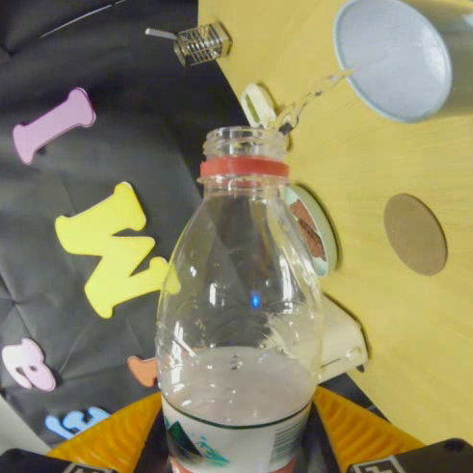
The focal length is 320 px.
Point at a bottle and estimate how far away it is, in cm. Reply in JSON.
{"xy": [237, 338], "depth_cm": 9.0}
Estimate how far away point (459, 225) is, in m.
0.254
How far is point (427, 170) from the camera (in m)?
0.262
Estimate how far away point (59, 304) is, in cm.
89.9
